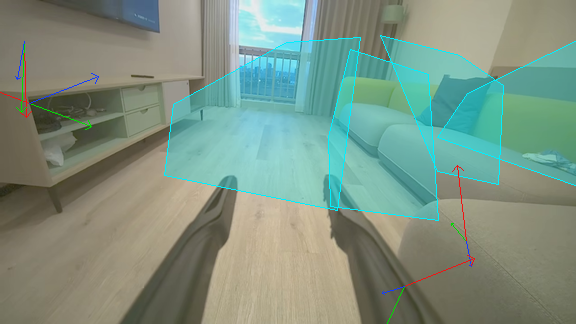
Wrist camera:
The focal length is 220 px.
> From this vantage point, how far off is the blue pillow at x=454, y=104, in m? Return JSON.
{"estimate_m": 1.7}
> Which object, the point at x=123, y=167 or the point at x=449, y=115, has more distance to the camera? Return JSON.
{"estimate": "point at x=449, y=115"}
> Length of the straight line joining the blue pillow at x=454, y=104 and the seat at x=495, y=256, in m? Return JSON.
{"estimate_m": 1.6}
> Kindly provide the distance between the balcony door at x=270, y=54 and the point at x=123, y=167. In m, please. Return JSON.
{"estimate_m": 3.1}
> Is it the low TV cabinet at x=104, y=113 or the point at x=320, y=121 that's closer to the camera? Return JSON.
{"estimate": "low TV cabinet at x=104, y=113"}
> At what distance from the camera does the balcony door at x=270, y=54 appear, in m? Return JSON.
{"estimate_m": 3.7}
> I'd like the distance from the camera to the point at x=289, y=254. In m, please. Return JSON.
{"estimate_m": 0.8}
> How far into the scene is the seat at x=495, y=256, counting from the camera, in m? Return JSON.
{"estimate_m": 0.4}
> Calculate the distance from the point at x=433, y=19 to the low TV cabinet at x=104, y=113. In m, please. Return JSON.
{"estimate_m": 3.4}
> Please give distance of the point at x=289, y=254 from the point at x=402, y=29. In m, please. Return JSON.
{"estimate_m": 3.8}
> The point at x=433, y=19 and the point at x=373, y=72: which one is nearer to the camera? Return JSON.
{"estimate": "point at x=433, y=19"}
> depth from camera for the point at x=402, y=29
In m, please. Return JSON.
{"estimate_m": 3.3}
